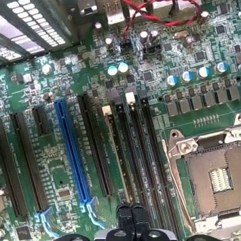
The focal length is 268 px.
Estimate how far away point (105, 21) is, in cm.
22.5
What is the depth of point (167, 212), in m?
0.232
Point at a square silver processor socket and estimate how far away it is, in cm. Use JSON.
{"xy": [222, 178], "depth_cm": 22.8}
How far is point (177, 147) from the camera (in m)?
0.226
